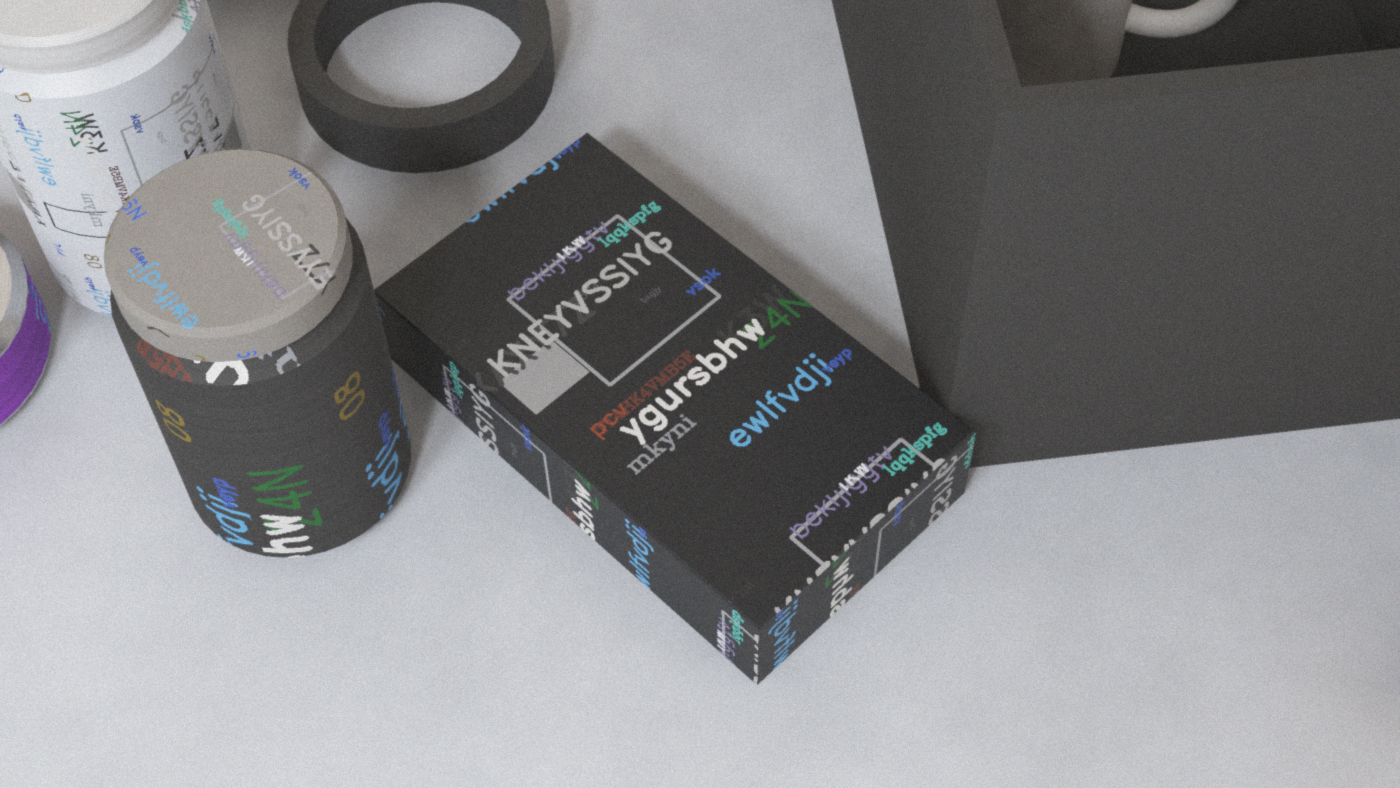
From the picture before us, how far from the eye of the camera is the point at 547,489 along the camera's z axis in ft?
2.065

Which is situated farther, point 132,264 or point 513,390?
point 513,390

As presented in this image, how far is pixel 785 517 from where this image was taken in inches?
23.15

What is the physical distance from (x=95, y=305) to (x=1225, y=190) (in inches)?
14.59

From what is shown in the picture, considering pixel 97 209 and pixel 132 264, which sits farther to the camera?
pixel 97 209

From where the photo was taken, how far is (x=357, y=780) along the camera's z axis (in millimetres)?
583

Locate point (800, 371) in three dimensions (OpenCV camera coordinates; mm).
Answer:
(31, -7, 617)

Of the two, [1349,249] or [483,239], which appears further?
[483,239]

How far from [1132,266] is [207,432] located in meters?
0.265

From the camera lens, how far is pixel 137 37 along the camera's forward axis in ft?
1.902

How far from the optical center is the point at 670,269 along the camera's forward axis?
2.101ft

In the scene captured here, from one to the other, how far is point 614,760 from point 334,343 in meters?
0.148

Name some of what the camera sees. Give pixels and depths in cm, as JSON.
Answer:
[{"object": "box", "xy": [676, 401], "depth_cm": 61.2}]

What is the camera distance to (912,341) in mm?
662

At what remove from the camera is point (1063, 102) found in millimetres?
501

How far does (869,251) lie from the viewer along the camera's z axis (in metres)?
0.691

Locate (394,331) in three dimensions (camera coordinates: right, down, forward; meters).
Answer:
(-0.099, -0.020, 0.645)

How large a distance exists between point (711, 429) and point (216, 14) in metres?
0.288
